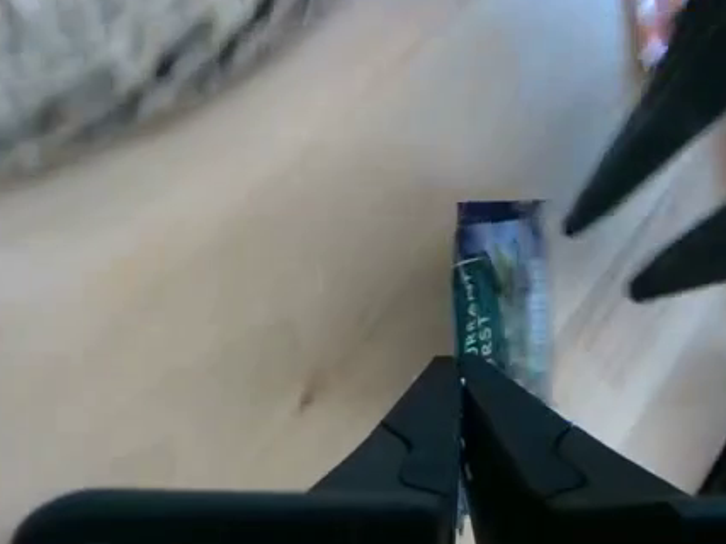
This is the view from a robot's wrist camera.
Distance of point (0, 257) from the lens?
about 0.122 m
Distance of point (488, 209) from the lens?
about 0.119 m
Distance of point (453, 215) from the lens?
about 0.165 m
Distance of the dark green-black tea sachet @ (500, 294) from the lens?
about 0.117 m
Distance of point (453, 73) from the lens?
about 0.165 m
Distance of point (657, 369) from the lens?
about 0.199 m
